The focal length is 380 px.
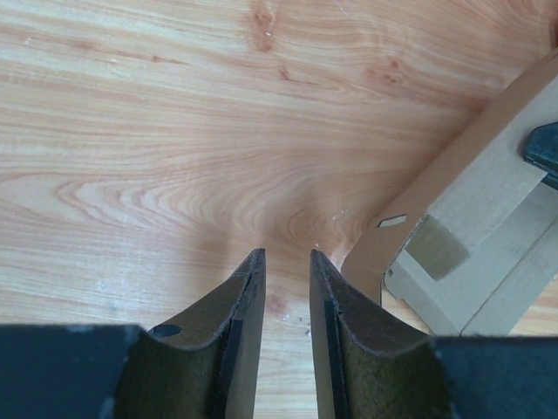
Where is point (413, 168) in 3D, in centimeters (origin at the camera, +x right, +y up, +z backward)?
(9.1, 2.8, -25.2)

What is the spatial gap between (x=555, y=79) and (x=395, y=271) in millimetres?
136

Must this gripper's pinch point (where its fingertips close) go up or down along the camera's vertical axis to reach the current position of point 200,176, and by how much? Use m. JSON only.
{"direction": "up", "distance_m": 0.038}

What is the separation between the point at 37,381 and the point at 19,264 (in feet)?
0.668

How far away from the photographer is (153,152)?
216 millimetres

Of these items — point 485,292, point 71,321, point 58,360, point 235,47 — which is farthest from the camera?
point 485,292

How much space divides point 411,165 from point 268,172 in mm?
99

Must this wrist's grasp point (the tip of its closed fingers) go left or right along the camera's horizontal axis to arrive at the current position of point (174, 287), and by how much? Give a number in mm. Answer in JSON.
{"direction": "left", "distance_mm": 62}

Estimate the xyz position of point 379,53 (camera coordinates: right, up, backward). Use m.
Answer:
(0.068, 0.105, -0.252)

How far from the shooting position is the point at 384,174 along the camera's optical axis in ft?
0.809

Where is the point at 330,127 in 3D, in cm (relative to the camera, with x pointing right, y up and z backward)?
(3.3, 5.3, -24.1)

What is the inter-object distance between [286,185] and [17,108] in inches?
5.97

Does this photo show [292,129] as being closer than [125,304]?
No

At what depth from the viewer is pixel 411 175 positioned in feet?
0.823

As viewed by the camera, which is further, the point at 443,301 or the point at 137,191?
the point at 443,301

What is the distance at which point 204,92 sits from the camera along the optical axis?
225 millimetres

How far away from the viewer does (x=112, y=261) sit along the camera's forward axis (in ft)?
0.682

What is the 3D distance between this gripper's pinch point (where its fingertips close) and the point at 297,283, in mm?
85

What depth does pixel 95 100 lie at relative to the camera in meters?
0.211

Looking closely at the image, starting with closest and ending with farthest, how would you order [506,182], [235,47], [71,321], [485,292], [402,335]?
[402,335], [506,182], [71,321], [235,47], [485,292]

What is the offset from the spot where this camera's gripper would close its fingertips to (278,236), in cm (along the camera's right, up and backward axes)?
(-0.3, 0.2, -7.9)

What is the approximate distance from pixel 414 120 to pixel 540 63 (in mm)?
76

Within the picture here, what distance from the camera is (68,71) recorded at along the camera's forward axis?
20.9 centimetres

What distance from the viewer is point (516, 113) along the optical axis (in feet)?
0.508

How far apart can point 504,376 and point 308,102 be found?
0.733 feet

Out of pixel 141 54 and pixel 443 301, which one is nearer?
pixel 141 54

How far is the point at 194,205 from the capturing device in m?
0.219
